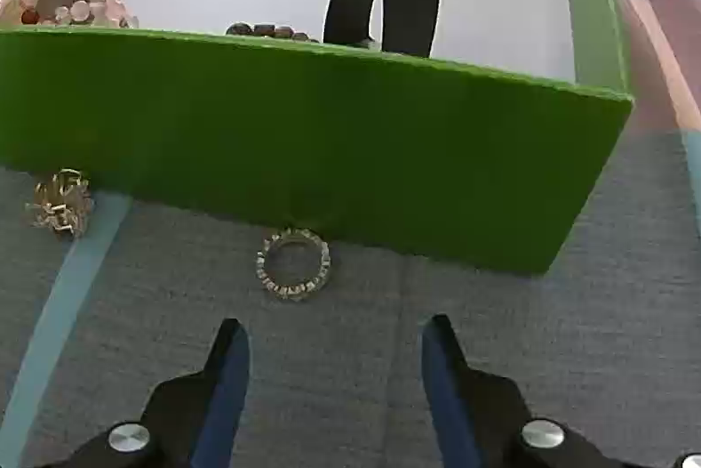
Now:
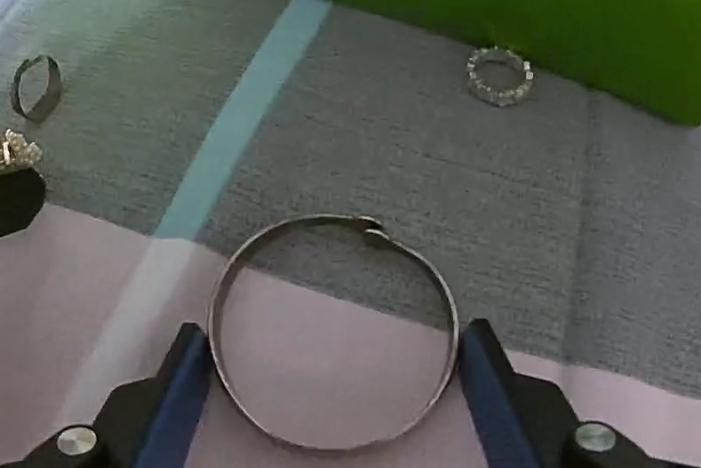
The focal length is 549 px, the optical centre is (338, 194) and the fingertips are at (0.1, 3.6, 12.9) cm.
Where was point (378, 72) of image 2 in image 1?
[171, 281]
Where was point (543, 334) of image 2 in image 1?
out of view
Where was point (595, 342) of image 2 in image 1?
out of view
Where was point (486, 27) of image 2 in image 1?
[280, 212]
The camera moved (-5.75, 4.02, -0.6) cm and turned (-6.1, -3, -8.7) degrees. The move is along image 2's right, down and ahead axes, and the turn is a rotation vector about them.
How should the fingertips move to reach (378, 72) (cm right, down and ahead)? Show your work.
Match in image 1: (171, 281)
Lens distortion: small
Corrected for the turn = (171, 281) rotated by (6.1, 3, 8.7) degrees = (197, 198)
Parallax in x = 197 - 378 = -181 px
Pixels from centre = 197 - 338 = -141 px
Depth = (focal length · move right - pixels from centre · move ahead) / parallax = (549 · (-5.75) - (-141) · (-0.6)) / (-181) = (-3156.75 - 84.6) / (-181) = -3241.35 / (-181) = 17.9 cm
Right of the camera ≈ 1.4 cm
Down from the camera ≈ -4.1 cm
From the fingertips = (right, down, depth) - fingertips = (1.4, -4.1, 17.9) - (0.1, 3.6, 12.9) = (1.3, -7.7, 5.0) cm
Would the fingertips close on that exact spot? no
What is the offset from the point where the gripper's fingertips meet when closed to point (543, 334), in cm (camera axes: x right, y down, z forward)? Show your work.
Match in image 1: out of view, so can't triangulate
Estimated depth ≈ 12.7 cm
Right of the camera ≈ 5.1 cm
Down from the camera ≈ 3.5 cm
From the fingertips = (right, down, depth) - fingertips = (5.1, 3.5, 12.7) - (0.1, 3.6, 12.9) = (5.0, -0.1, -0.2) cm
Would the fingertips close on that exact spot? no
